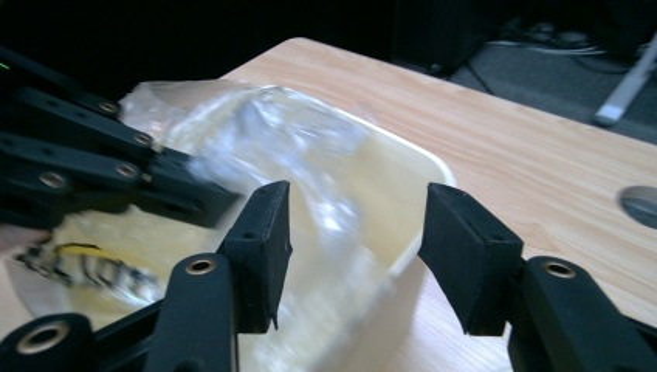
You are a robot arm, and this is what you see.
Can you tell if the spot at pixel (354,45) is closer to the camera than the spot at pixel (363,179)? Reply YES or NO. NO
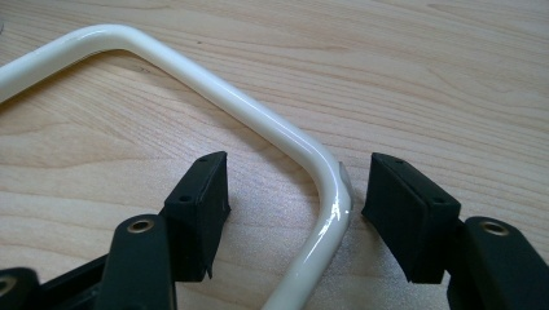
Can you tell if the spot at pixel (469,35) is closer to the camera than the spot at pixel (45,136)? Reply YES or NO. NO
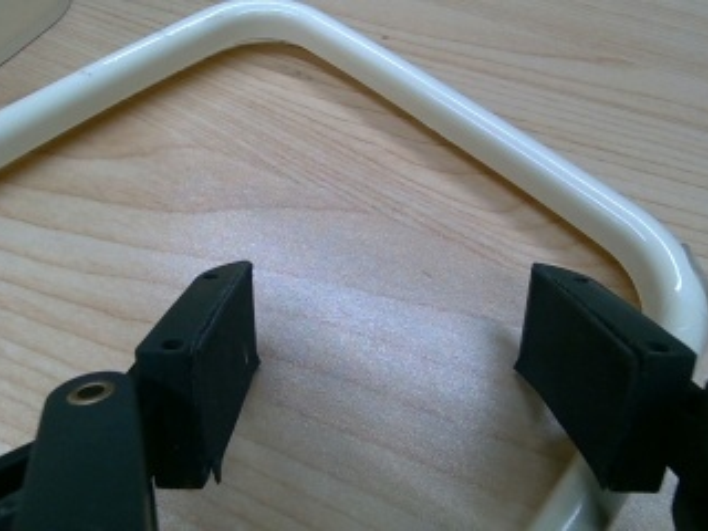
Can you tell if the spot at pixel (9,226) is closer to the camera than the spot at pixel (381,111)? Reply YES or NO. YES
